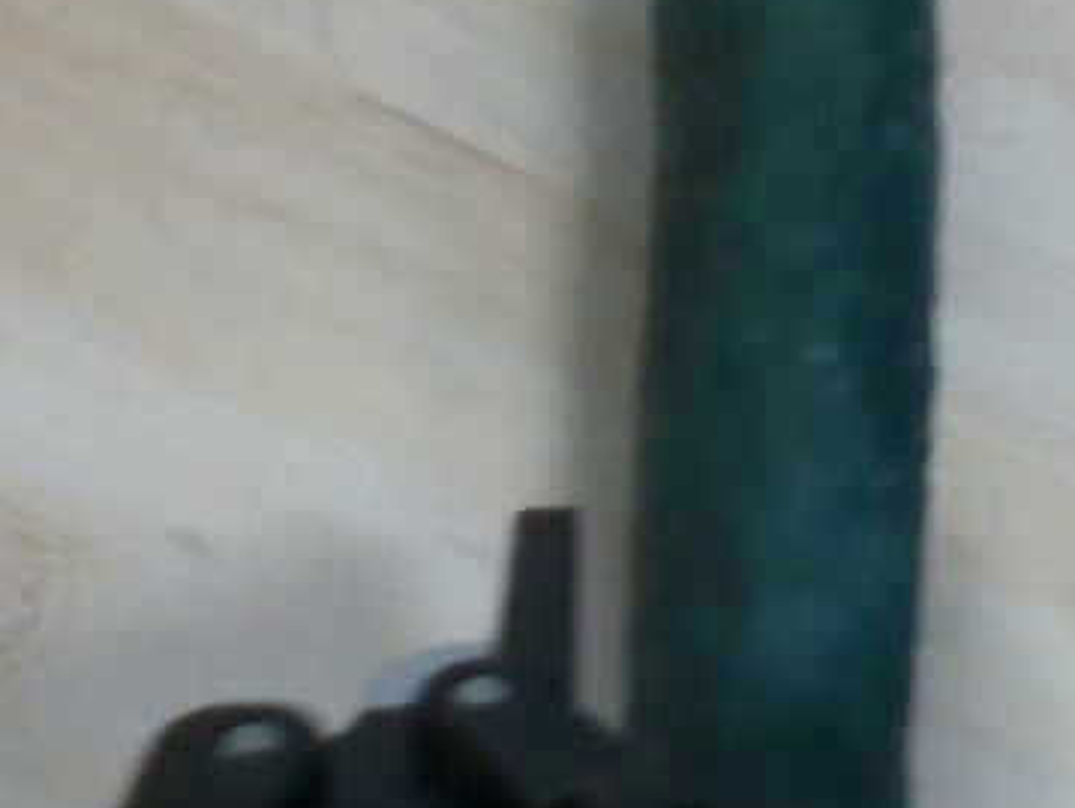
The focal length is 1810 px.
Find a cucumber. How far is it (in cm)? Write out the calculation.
Location: (791, 259)
Opposite edges: (654, 241), (933, 252)
Span in pixels = √((933 − 654)² + (252 − 241)²) = 279 px
Real span ≈ 3.7 cm
Depth = focal length × real span ÷ span in pixels = 1810 × 3.7 ÷ 279 = 24.0 cm
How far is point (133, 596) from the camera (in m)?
0.234
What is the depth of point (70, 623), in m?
0.231
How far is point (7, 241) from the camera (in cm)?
24.5
